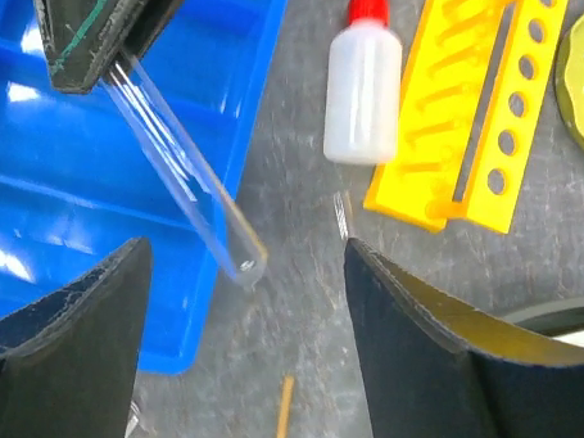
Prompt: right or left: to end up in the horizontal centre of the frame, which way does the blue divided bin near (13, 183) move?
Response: Right

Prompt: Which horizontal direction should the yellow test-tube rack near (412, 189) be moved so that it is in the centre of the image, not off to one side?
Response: Left

